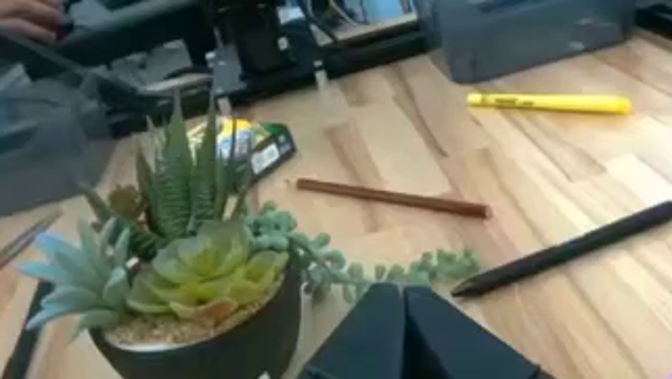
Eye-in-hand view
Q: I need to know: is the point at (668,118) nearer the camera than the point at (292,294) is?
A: No
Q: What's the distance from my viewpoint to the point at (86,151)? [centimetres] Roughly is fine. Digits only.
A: 62
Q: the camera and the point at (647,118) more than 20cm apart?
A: Yes
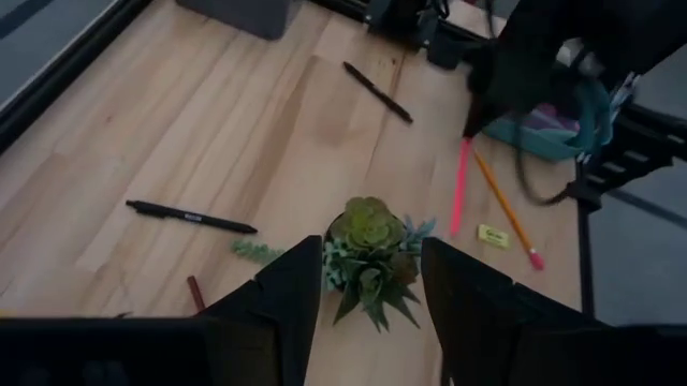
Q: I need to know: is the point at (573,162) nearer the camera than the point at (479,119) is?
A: No
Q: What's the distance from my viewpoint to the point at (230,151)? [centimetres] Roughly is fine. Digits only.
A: 44
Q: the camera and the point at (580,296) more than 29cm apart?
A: Yes
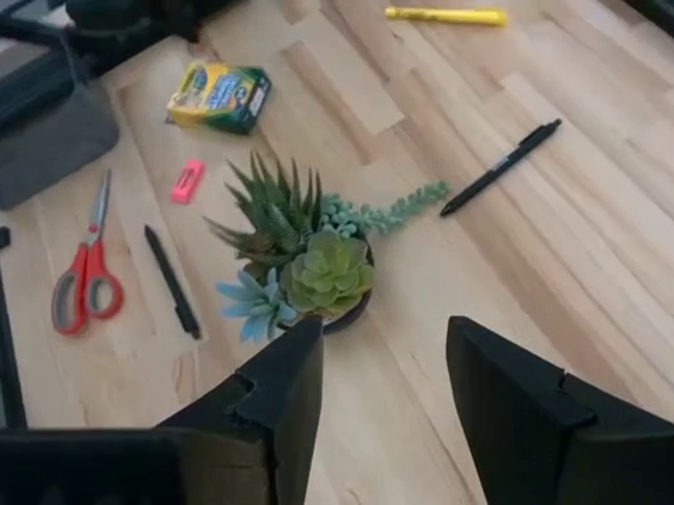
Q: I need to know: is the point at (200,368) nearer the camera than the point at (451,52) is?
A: Yes
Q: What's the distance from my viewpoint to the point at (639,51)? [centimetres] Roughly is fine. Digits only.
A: 43
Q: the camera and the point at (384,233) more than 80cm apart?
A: No
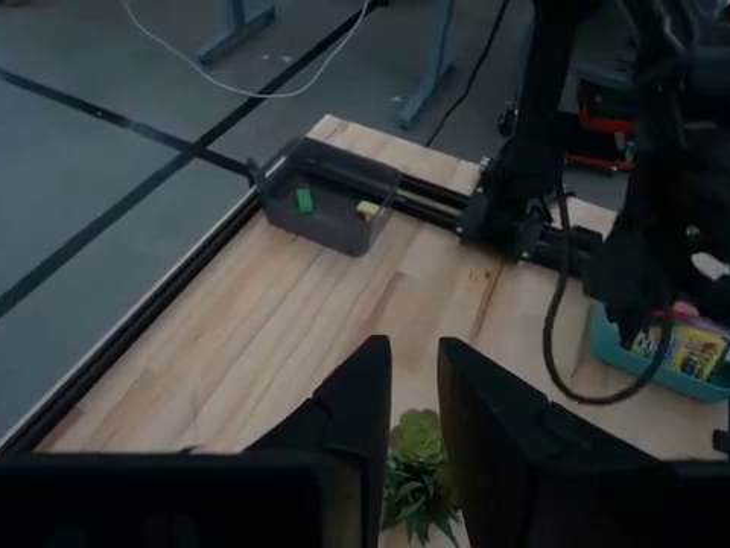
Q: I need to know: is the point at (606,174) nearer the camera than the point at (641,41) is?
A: No
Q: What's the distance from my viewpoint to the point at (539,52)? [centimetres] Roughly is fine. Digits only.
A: 58
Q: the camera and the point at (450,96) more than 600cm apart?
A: No
